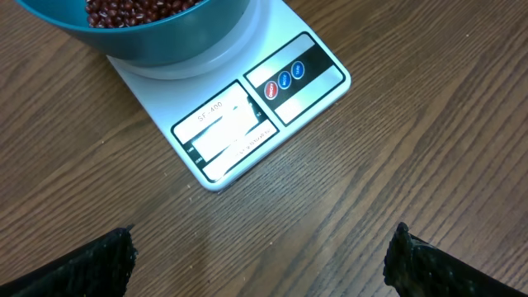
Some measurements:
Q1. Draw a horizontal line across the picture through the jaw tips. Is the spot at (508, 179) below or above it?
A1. In the picture, the spot at (508, 179) is above the jaw tips.

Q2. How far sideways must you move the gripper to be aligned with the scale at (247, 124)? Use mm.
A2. From here, 14 mm to the left.

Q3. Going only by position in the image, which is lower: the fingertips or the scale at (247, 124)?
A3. The fingertips are lower in the image.

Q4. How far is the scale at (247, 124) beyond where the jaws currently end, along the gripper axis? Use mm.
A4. That'd be 129 mm.

